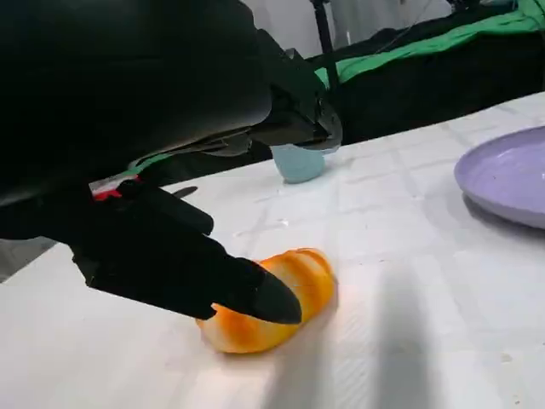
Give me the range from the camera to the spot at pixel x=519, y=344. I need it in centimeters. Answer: 17.2 cm
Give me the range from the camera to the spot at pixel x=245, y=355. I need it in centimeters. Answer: 22.0 cm
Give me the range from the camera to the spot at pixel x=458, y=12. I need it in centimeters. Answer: 115.4 cm
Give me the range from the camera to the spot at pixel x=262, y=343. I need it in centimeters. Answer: 20.9 cm
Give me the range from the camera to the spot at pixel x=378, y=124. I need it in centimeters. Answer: 81.0 cm
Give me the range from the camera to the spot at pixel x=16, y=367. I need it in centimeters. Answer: 28.5 cm
